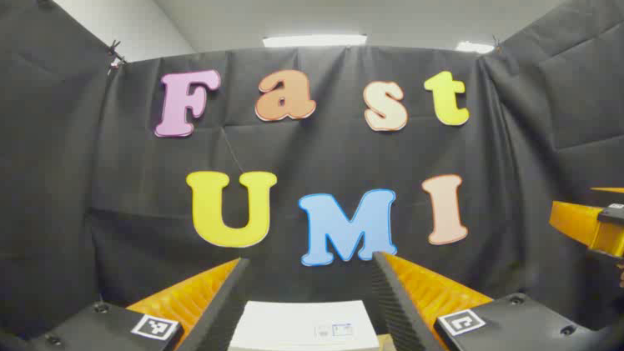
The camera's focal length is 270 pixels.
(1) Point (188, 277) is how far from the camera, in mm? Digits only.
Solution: 918
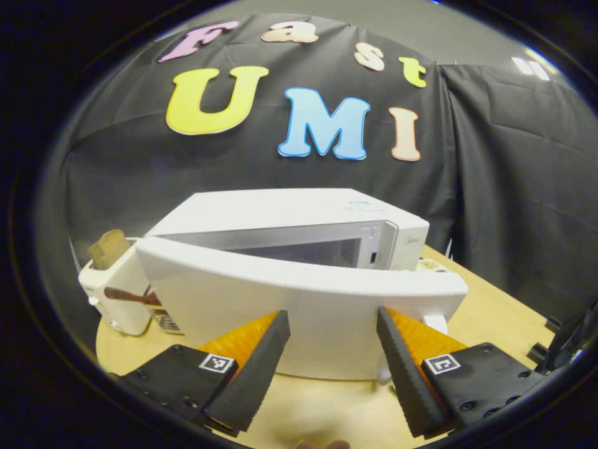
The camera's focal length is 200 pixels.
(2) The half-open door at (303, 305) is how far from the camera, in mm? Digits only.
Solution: 131
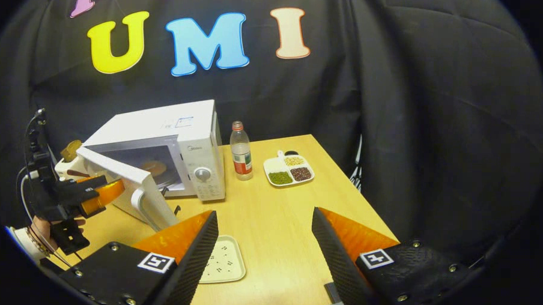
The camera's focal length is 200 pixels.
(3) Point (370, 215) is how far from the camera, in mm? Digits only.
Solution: 476
